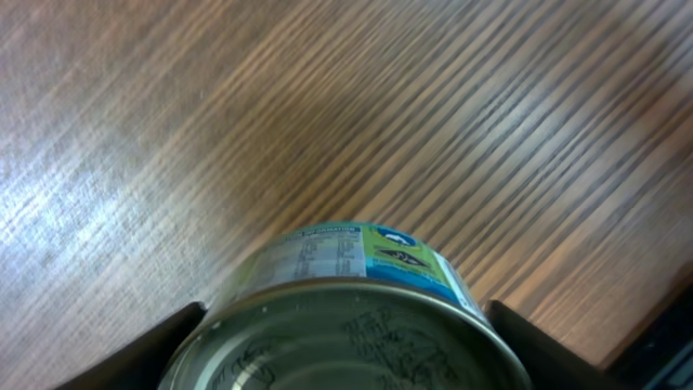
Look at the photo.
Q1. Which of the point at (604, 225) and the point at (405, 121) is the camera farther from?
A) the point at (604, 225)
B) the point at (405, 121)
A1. A

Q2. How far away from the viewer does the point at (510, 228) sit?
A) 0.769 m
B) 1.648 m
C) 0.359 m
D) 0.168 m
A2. D

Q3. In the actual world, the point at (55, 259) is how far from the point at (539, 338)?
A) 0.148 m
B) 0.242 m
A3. A

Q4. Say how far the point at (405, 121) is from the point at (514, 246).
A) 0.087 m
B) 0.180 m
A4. A

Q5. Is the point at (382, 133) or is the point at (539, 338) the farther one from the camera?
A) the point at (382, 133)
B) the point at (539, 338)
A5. A

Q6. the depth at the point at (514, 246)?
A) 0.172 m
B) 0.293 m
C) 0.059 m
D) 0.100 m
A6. A

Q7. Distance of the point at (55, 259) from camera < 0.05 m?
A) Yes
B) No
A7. B

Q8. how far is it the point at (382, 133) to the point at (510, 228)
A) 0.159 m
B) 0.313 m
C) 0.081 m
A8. C

